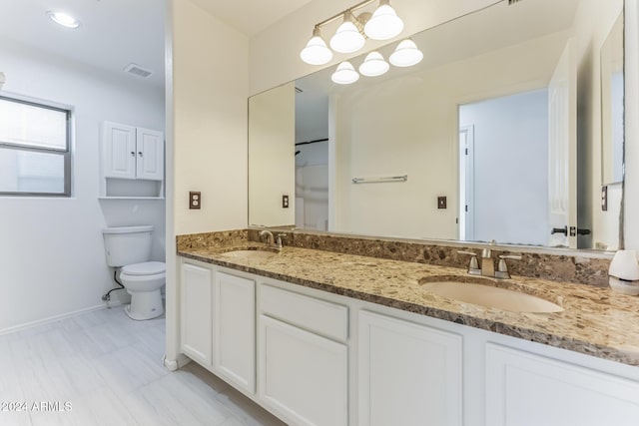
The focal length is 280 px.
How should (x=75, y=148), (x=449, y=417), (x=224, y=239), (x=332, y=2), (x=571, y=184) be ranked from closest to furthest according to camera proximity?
(x=449, y=417) < (x=571, y=184) < (x=332, y=2) < (x=224, y=239) < (x=75, y=148)

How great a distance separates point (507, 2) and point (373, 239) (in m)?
1.23

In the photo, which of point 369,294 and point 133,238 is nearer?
point 369,294

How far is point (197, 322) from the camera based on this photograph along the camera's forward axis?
5.44 feet

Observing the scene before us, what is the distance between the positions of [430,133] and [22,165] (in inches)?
129

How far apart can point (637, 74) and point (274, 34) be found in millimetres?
1926

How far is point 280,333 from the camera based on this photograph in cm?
121

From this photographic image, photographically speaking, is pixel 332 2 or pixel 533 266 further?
pixel 332 2

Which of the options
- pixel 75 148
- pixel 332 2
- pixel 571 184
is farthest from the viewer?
pixel 75 148

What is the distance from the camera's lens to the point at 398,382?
895 mm

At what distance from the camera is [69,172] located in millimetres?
2635

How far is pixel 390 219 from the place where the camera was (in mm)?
1564

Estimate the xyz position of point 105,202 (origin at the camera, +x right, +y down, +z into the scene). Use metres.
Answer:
(-2.09, -0.11, 2.74)

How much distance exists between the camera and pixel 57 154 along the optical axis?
2.60 m

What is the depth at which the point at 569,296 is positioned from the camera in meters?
0.90

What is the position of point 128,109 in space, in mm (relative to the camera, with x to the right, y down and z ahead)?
(-1962, -1065, 2881)

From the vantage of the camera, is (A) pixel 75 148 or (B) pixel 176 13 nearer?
(B) pixel 176 13

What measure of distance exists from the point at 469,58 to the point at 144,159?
2.95 m

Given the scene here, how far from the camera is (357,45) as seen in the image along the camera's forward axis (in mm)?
1525

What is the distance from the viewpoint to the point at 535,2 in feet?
3.81

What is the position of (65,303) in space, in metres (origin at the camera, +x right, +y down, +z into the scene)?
(-2.30, 0.82, 2.54)

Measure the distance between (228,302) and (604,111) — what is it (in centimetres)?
179

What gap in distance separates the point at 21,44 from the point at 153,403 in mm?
2940
